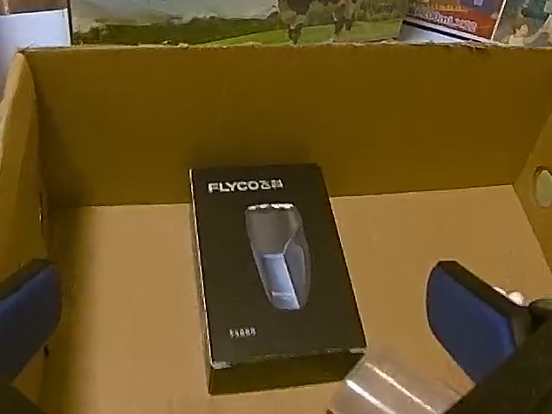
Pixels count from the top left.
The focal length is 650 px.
Since the black shaver box at pixel [283, 323] won't move, the brown cardboard carton at pixel [545, 189] must go to the left in the image to meet it.
Along the image's vertical axis, the brown cardboard carton at pixel [545, 189] is displaced from the black shaver box at pixel [283, 323] in this direction: up.
